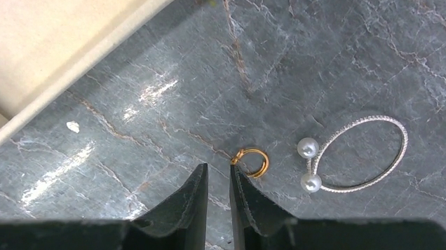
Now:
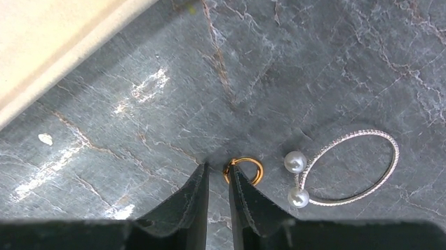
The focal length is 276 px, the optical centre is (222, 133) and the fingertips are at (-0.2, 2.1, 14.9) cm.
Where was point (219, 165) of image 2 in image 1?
[234, 152]
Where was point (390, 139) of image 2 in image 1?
[399, 124]
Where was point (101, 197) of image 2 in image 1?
[122, 183]
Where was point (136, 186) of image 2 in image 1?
[155, 173]
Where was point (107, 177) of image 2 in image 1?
[129, 164]
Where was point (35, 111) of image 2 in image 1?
[65, 100]
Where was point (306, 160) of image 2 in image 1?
[318, 145]
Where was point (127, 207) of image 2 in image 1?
[147, 194]
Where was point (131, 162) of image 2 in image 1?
[152, 149]
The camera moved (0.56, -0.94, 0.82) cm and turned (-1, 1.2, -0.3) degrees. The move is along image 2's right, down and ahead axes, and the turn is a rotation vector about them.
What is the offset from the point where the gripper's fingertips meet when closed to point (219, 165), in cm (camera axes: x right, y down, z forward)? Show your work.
Match in image 1: (234, 152)
Lens distortion: small
Corrected for the turn = (234, 152) rotated by (1, -1.2, 0.3) degrees = (228, 147)
Parallax in y = 147 - 165 = -18 px
Pixels from centre = 147 - 133 = 14 px
Depth = (focal length × move down - pixels from centre × move ahead) / parallax = (276 × (-0.94) - 14 × 0.82) / (-18) = (-259.44 - 11.48) / (-18) = -270.92 / (-18) = 15.1 cm
Right of the camera = (x - centre x) × depth / focal length = (219 - 222) × 15.1 / 276 = -0.2 cm
Down from the camera = (y - centre y) × depth / focal length = (165 - 133) × 15.1 / 276 = 1.8 cm
Offset = (right, down, depth) - fingertips = (-0.2, 1.8, 15.1) - (-0.2, 2.1, 14.9) = (0.0, -0.3, 0.2) cm
Is that point where the fingertips would close? yes
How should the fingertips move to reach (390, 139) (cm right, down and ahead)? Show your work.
Match in image 1: (399, 124)
Lens distortion: small
Corrected for the turn = (399, 124) rotated by (1, -1.2, 0.3) degrees = (391, 120)
Parallax in y = 120 - 139 = -19 px
Pixels from centre = 120 - 133 = -13 px
Depth = (focal length × move down - pixels from centre × move ahead) / parallax = (276 × (-0.94) - (-13) × 0.82) / (-19) = (-259.44 - (-10.66)) / (-19) = -248.78 / (-19) = 13.1 cm
Right of the camera = (x - centre x) × depth / focal length = (390 - 222) × 13.1 / 276 = 8.0 cm
Down from the camera = (y - centre y) × depth / focal length = (139 - 133) × 13.1 / 276 = 0.3 cm
Offset = (right, down, depth) - fingertips = (8.0, 0.3, 13.1) - (-0.2, 2.1, 14.9) = (8.2, -1.8, -1.8) cm
Is that point where the fingertips would close? no
